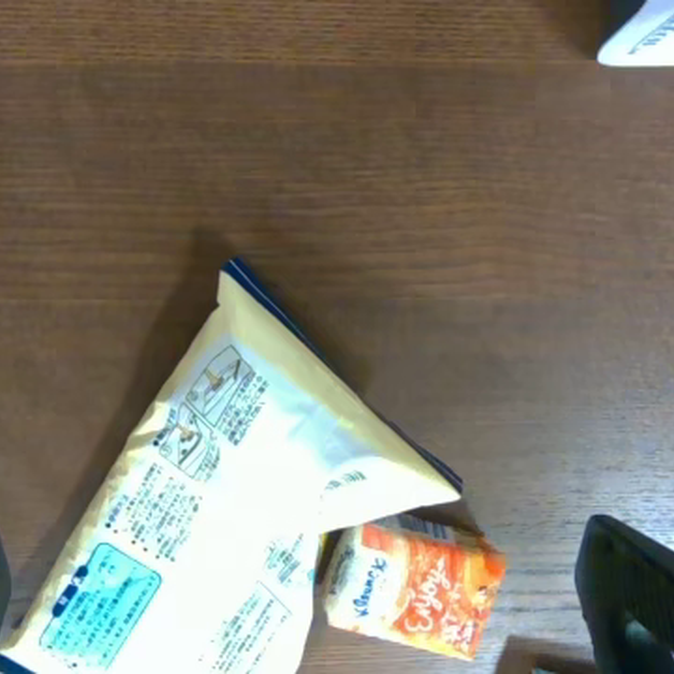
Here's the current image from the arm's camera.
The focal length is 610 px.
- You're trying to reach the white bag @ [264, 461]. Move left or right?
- left
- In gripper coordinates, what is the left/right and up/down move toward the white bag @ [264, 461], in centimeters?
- left by 1.2 cm / down by 7.6 cm
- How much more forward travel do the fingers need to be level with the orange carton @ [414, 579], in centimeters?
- 13.0 cm
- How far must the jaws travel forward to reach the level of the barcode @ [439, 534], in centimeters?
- 14.5 cm
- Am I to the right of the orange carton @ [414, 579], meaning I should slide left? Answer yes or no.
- no
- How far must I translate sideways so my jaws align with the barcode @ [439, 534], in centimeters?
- right by 6.7 cm
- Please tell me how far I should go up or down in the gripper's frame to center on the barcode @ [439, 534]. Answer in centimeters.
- down by 13.6 cm
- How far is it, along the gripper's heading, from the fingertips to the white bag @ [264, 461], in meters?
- 0.122 m
